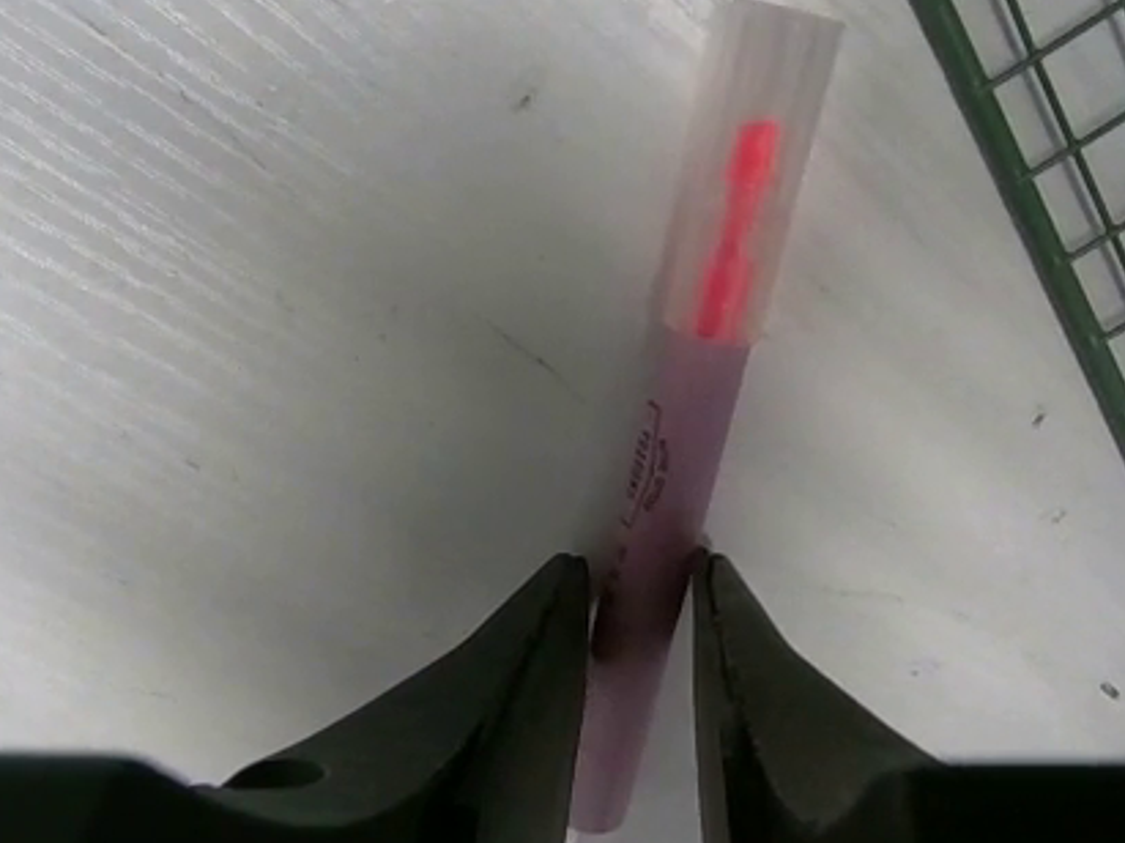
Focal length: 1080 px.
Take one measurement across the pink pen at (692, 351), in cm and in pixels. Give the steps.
True size ≈ 11.4 cm
Edge pixels: (572, 814), (782, 9)
Size in pixels = √((782 − 572)² + (814 − 9)²) = 832 px
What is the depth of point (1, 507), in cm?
13.4
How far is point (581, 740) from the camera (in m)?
0.15
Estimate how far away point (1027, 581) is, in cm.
16.2
